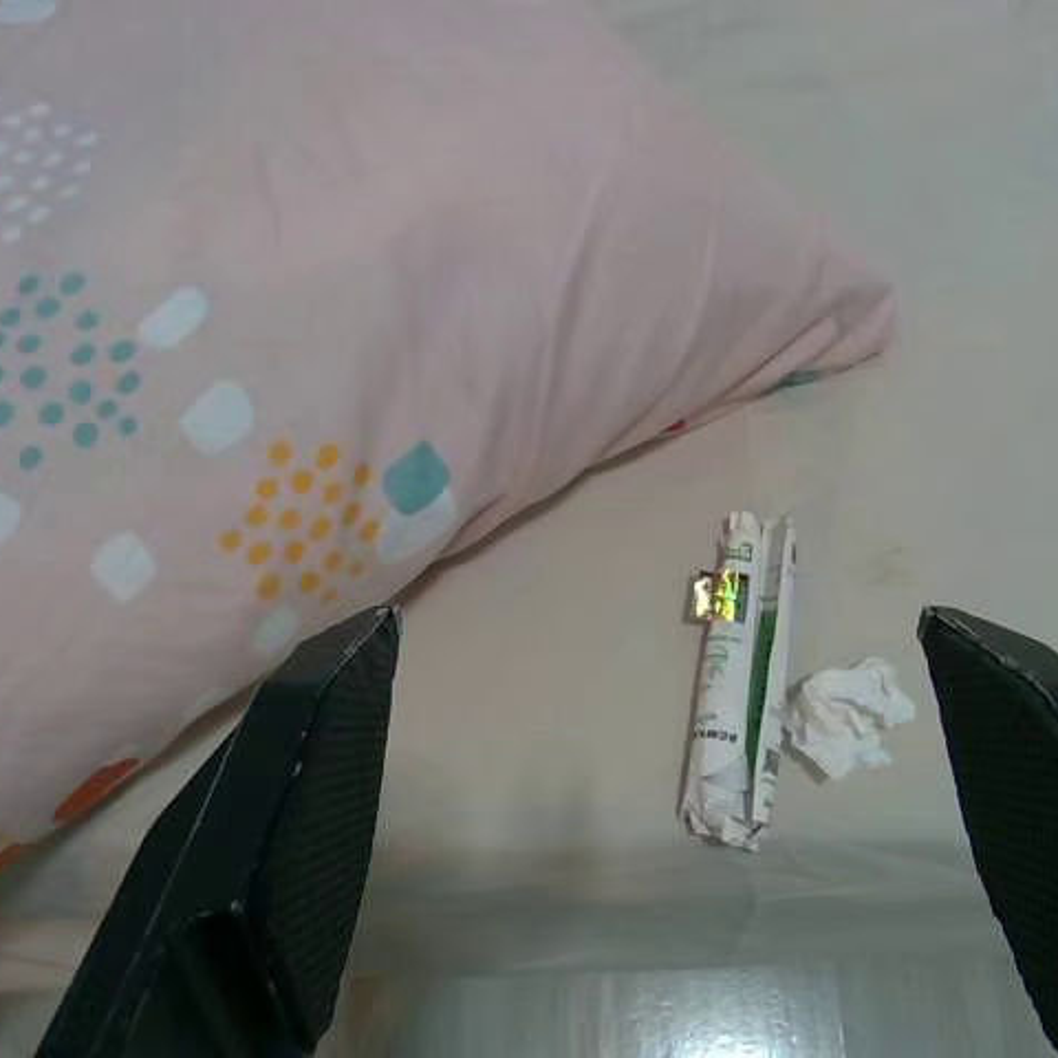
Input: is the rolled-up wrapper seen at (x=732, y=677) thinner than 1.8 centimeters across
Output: no
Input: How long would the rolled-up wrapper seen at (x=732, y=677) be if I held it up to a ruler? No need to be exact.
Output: Maybe 14 centimeters.
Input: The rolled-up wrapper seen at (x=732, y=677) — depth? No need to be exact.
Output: It's about 34 centimeters away.
